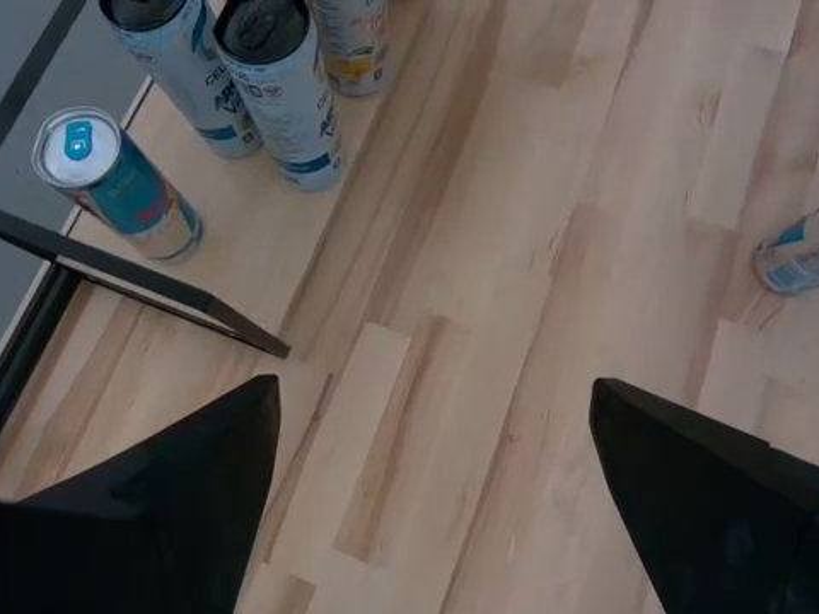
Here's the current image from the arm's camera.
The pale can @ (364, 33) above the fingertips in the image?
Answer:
Yes.
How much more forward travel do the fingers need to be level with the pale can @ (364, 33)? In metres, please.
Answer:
0.347 metres.
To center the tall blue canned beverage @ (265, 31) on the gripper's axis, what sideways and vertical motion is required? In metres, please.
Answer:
Left by 0.084 metres, up by 0.098 metres.
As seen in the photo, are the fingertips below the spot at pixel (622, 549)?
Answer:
No.
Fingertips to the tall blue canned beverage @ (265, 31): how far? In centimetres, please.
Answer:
27.1 centimetres.
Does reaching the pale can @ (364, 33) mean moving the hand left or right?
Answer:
Left.
